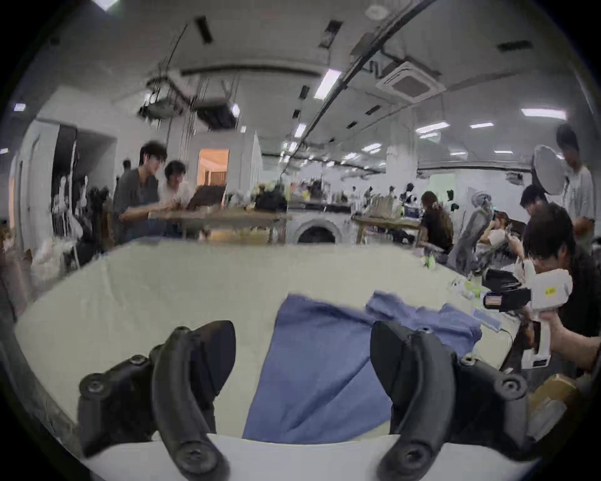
(1) Is the spot at <331, 315> nearer to the point the photo was taken from than the spot at <191, 220>? Return a boolean.
Solution: true
(2) Camera distance of the spot at <382, 206>?
Solution: around 5.3 ft
(3) Compared with the spot at <178, 258>, is the spot at <341, 242> farther from the camera? Return a boolean.
Solution: true
(4) Can you tell if the spot at <392, 153> is more than 11 ft away from the camera? Return a boolean.
Solution: true
